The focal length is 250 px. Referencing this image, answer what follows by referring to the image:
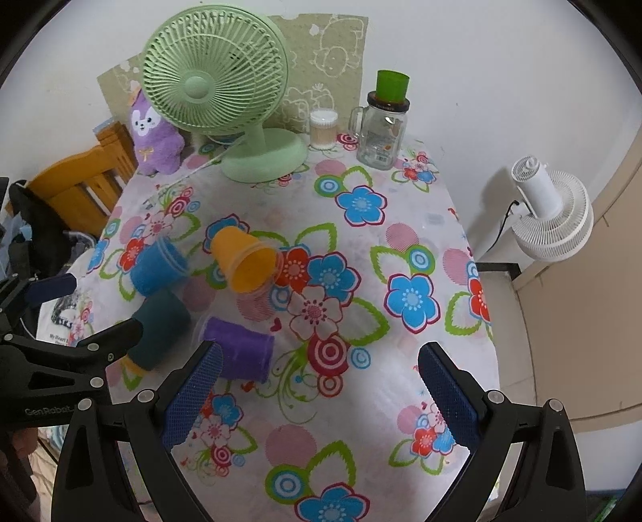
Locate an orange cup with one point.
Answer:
[246, 261]

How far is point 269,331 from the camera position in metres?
0.295

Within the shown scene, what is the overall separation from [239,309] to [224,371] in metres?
0.099

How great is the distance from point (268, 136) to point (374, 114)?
0.227m

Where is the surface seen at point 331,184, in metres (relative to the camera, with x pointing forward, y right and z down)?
(0.411, 0.022, -0.157)

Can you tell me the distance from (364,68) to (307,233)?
0.366 meters

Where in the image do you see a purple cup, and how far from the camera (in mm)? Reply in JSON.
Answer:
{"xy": [240, 348], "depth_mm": 227}

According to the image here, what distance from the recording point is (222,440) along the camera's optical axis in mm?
229

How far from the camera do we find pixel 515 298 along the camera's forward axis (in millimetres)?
1094

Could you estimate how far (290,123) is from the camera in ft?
1.567

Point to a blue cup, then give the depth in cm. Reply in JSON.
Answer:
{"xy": [159, 268], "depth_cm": 27.4}

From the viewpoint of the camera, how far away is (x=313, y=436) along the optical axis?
0.237 m

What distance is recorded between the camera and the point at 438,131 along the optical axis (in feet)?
1.573

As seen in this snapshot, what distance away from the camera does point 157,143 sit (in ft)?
1.230

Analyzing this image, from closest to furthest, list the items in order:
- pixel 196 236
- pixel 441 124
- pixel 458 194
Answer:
pixel 196 236 < pixel 441 124 < pixel 458 194

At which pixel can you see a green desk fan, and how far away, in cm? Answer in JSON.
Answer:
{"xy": [216, 86], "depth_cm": 21.4}

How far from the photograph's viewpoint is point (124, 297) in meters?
0.312

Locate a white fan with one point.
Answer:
(550, 212)

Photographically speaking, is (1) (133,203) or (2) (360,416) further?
(1) (133,203)

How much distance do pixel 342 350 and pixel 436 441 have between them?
0.171 meters

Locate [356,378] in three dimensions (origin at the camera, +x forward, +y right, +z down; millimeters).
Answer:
(268, 43, 120)
